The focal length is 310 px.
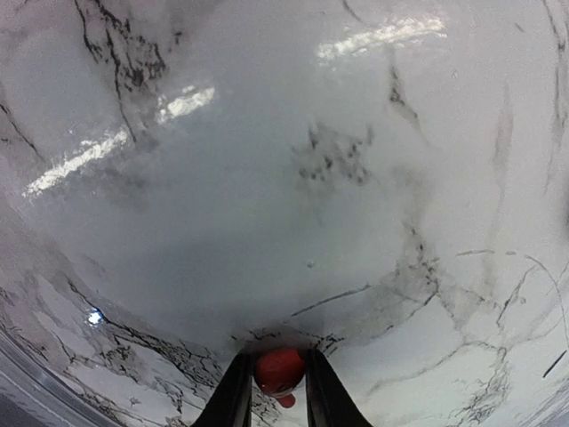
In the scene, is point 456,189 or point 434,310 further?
point 434,310

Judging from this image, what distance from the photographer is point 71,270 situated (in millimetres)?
73

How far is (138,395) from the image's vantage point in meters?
0.109

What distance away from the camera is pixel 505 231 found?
0.070m

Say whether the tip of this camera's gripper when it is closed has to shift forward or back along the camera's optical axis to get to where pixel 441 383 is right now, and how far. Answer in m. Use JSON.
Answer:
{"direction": "forward", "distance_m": 0.018}

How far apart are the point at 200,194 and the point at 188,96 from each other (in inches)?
0.80

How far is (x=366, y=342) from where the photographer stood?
0.292 ft

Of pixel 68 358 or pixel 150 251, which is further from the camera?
pixel 68 358

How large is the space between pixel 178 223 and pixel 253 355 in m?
0.052

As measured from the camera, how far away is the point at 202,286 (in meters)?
0.075

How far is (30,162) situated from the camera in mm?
56

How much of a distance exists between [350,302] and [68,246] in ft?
0.254

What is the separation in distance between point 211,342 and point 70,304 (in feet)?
0.156

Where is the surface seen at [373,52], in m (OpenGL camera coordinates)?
(0.018, 0.029, -0.049)

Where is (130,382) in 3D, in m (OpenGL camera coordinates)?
(-0.060, -0.070, -0.103)

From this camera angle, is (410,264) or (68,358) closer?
(410,264)

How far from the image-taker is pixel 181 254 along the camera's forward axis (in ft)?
0.229

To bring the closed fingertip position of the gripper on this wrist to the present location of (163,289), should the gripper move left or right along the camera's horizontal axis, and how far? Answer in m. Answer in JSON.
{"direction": "left", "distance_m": 0.031}

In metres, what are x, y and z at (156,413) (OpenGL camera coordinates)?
(-0.059, -0.097, -0.118)

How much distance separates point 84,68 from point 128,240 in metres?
0.040

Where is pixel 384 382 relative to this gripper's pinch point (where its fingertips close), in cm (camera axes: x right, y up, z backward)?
(4.2, -1.7, -1.1)

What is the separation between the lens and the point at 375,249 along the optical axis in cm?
7.0

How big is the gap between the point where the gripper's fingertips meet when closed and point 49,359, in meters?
0.104

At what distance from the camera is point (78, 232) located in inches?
2.61

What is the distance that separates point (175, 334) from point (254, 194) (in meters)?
0.053
